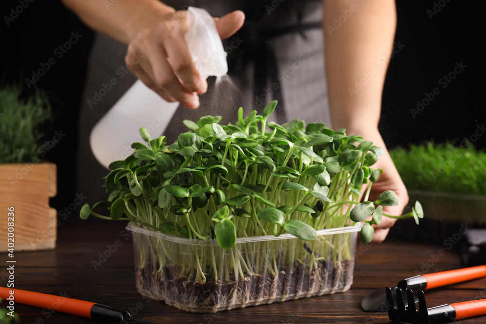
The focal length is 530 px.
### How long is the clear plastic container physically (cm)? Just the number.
17.0

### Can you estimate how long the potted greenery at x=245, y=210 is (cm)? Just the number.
26.1

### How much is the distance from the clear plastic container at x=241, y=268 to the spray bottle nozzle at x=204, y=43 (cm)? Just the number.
22.4

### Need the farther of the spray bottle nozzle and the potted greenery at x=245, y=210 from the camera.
spray bottle nozzle

